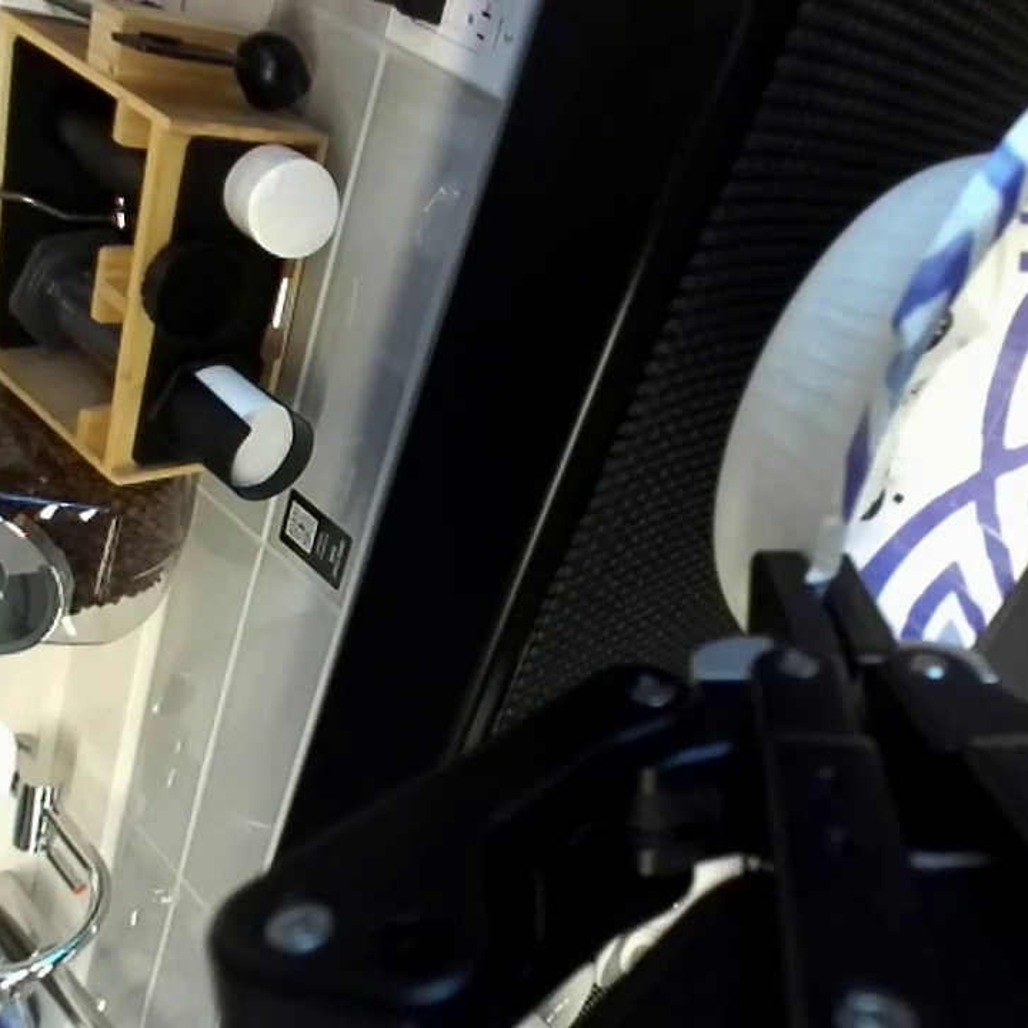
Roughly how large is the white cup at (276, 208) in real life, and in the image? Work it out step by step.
True size ≈ 6.2 cm
Edge pixels: (255, 241), (309, 160)
Size in pixels = √((309 - 255)² + (241 - 160)²) = 97 px
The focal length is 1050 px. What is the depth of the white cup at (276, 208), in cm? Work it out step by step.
Distance = focal length · true size / size in pixels = 1050 · 6.2 / 97 = 67.1 cm
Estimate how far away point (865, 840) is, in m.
0.090
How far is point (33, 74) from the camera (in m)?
0.720
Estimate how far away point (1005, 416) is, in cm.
24.7
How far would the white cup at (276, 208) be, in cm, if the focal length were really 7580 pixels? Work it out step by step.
Distance = focal length · true size / size in pixels = 7580 · 6.2 / 97 = 484.5 cm
